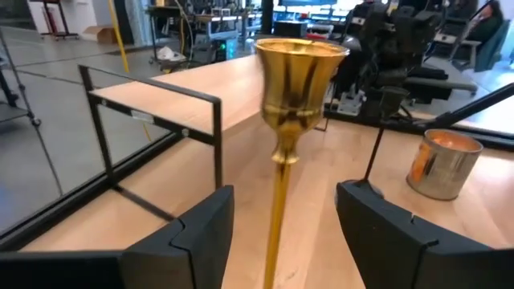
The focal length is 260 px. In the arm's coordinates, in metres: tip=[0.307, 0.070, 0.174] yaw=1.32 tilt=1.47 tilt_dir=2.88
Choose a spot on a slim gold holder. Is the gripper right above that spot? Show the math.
Slim gold holder: at (300, 61)
Going straight down, the gripper lands at: (283, 192)
Error right in the picture ≈ -0.001 m
Error up in the picture ≈ -0.007 m, after correcting for the viewing angle (in raw pixels, the point is above the landing spot)
Picture right, in the arm's axes = (cos(yaw), sin(yaw)) = (cos(1.32), sin(1.32)) = (0.248, 0.969)
Picture up, in the arm's axes = (-sin(yaw), cos(yaw)) = (-0.969, 0.248)
Move = error right × picture right + error up × picture up = -0.001 × (0.248, 0.969) + (-0.007) × (-0.969, 0.248) = (0.007, -0.003) m
New position = tip + move = (0.307, 0.070) + (0.007, -0.003) = (0.314, 0.067) m
Length of the move = √(0.007² + (-0.003)²) = 0.008 m
Lined up (within 0.02 m)? 0.008 < 0.02, so yes
